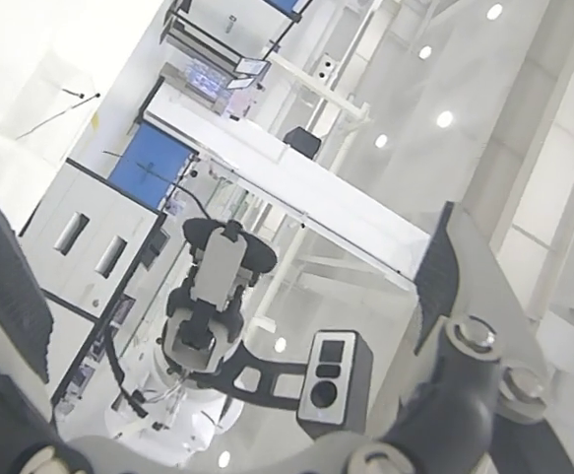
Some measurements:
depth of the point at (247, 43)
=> Approx. 11.9 feet
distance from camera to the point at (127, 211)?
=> Approx. 3.9 feet
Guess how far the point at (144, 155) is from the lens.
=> Approx. 14.8 feet
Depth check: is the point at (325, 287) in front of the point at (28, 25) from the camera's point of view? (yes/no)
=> No
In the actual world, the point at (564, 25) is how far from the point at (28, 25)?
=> Approx. 19.5 feet
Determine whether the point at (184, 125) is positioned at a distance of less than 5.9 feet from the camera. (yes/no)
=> No
